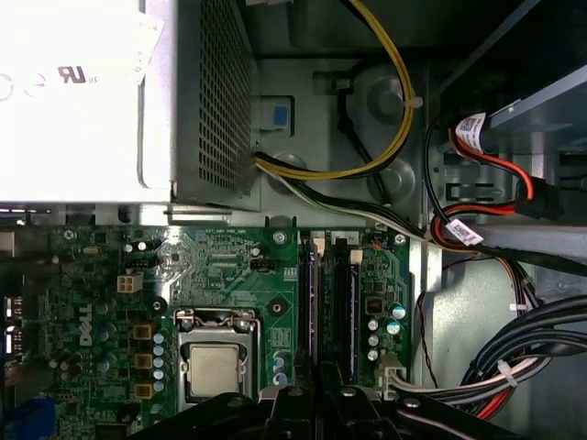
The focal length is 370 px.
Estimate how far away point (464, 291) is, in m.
0.233
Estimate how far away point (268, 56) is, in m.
0.232
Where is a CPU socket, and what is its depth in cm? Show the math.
Position in the image: (218, 359)
Opposite edges: (178, 359), (259, 355)
Size in pixels = √((259 - 178)² + (359 - 355)²) = 81 px
True size ≈ 4.9 cm
Depth = focal length × true size / size in pixels = 370 × 4.9 / 81 = 22.4 cm
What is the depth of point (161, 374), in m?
0.221
